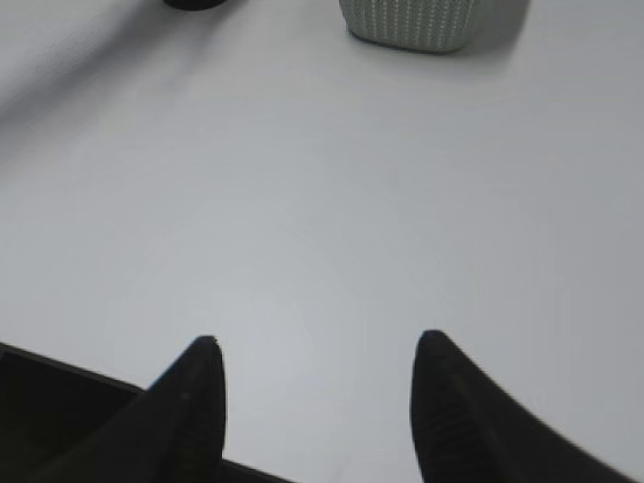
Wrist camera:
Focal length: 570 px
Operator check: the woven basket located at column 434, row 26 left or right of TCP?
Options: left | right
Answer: right
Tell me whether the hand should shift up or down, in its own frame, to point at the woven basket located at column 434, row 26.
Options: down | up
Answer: up
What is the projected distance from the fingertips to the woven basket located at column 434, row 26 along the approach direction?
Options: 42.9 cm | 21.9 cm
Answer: 42.9 cm
